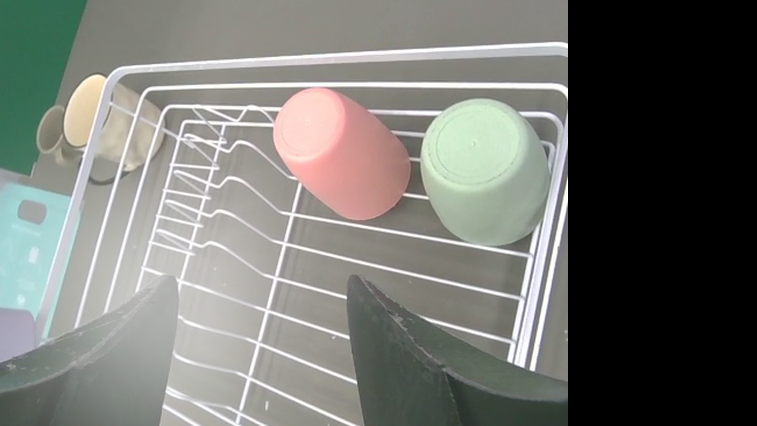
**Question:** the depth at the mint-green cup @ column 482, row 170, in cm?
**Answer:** 23.2 cm.

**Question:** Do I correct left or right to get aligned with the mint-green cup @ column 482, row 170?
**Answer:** Right.

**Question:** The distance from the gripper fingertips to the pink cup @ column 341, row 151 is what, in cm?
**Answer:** 15.8 cm.

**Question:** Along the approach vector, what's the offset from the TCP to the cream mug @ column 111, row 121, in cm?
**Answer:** 31.6 cm.

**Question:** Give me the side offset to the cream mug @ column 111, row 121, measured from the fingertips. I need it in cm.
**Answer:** Left 16.9 cm.

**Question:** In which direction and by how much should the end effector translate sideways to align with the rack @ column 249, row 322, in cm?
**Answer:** Left 1.8 cm.

